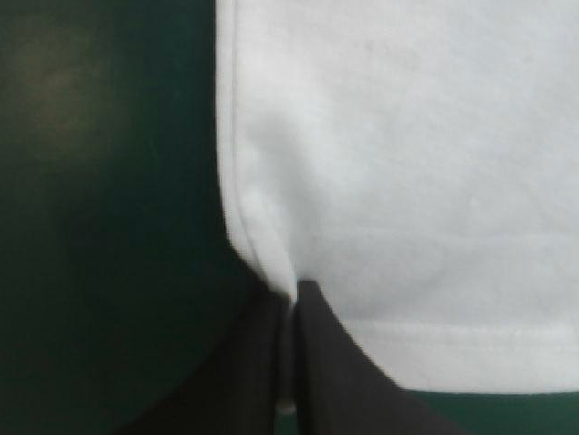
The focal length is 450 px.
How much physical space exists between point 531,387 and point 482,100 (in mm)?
87

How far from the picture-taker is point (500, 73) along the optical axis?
4.11 inches

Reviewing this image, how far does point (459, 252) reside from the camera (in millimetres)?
120

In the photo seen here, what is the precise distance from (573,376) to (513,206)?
0.193ft

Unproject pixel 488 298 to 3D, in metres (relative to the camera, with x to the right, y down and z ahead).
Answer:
(0.055, 0.022, 0.127)

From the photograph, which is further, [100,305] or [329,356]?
[100,305]

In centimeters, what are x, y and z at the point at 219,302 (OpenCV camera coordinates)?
(-1.8, 2.2, 11.8)

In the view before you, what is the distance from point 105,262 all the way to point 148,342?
0.026 m

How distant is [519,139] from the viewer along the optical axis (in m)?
0.111

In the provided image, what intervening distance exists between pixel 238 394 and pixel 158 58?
0.065m

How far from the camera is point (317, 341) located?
88 millimetres

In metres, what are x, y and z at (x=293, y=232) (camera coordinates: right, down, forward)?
(0.001, 0.004, 0.114)

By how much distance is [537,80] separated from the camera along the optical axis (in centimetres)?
10.6

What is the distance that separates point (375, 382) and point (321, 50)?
67 mm

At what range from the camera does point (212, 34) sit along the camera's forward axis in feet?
0.292

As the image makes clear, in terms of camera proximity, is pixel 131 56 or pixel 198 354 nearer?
pixel 131 56

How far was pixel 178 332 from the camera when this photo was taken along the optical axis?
12.1 centimetres

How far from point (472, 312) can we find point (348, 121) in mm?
66

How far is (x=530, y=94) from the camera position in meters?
0.107

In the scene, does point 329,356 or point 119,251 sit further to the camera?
point 119,251

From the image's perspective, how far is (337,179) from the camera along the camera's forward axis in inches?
4.24
